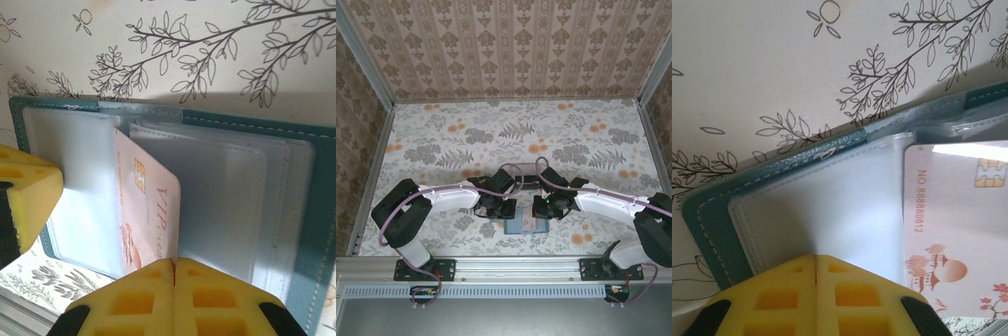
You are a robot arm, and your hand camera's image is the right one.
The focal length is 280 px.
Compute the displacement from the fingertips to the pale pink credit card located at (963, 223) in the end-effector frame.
Right 0.053m, up 0.011m and forward 0.011m

